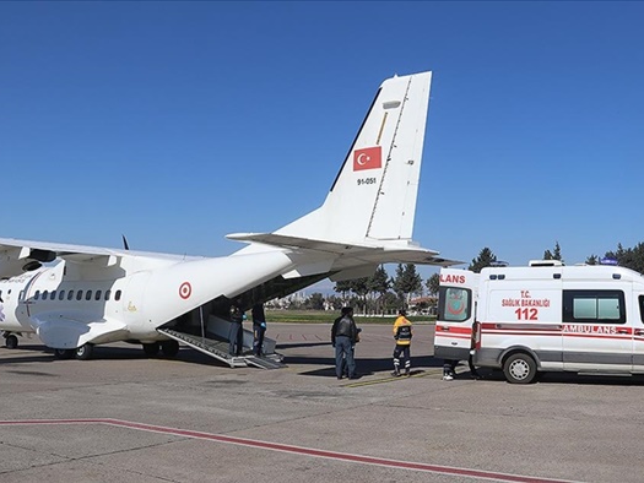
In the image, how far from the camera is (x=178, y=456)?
802cm

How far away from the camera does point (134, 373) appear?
57.5 ft

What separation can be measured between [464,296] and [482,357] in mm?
1467

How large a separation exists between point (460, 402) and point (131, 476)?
655 cm

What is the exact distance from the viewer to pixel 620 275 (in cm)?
1439

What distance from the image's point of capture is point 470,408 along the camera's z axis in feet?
37.3

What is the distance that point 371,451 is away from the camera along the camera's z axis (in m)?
8.17

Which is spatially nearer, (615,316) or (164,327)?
(615,316)

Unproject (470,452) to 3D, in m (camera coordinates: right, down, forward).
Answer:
(1.69, 2.41, 8.04)

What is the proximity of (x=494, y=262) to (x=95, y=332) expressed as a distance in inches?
470

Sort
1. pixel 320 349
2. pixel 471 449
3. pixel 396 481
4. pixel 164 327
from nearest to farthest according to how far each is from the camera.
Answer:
pixel 396 481, pixel 471 449, pixel 164 327, pixel 320 349

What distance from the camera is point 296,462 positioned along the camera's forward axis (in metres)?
7.65

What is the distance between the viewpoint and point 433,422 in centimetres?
1011

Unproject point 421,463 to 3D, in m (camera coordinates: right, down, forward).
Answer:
(1.06, 2.37, 7.54)

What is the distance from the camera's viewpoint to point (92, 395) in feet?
43.5

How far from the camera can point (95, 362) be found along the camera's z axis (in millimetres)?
20885

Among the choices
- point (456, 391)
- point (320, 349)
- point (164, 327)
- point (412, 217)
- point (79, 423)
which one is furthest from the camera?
point (320, 349)

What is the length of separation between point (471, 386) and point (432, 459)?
6.91 m

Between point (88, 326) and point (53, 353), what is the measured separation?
382 centimetres

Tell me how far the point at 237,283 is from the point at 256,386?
3.96m

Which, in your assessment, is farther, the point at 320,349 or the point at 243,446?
the point at 320,349

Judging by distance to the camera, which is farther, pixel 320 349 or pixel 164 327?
pixel 320 349

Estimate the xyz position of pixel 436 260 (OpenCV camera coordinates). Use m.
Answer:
(2.79, 0.47, 17.33)
